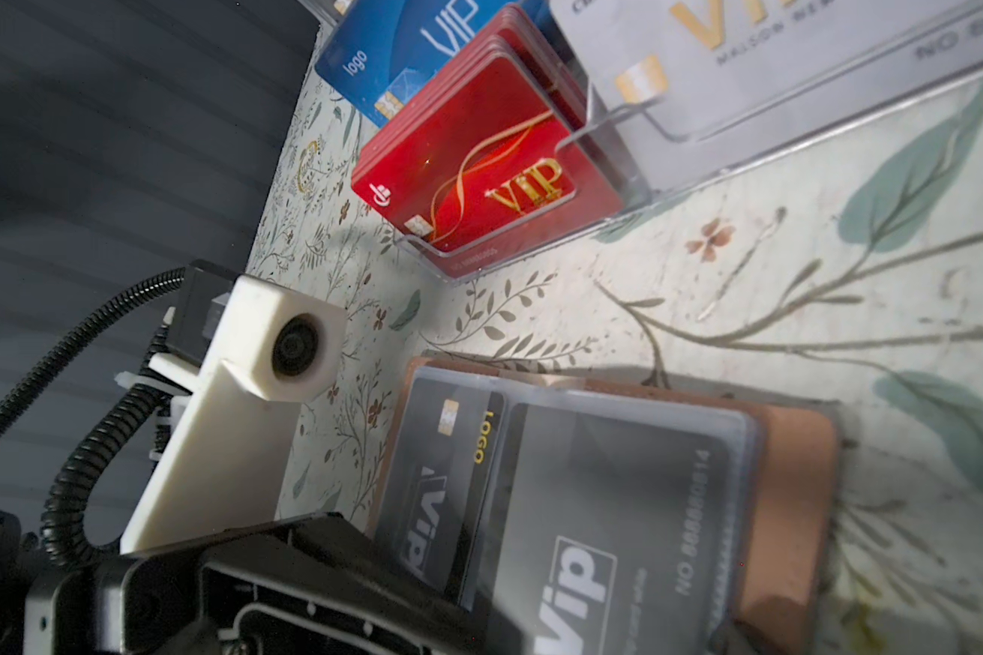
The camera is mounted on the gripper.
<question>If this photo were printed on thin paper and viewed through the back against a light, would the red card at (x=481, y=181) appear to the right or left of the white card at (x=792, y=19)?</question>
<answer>Right</answer>
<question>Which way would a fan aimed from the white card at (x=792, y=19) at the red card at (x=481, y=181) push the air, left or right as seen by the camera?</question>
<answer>Left</answer>
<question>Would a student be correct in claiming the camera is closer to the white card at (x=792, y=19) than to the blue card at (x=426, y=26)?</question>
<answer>Yes</answer>
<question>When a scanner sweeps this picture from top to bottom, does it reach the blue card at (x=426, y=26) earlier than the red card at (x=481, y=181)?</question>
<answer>Yes</answer>
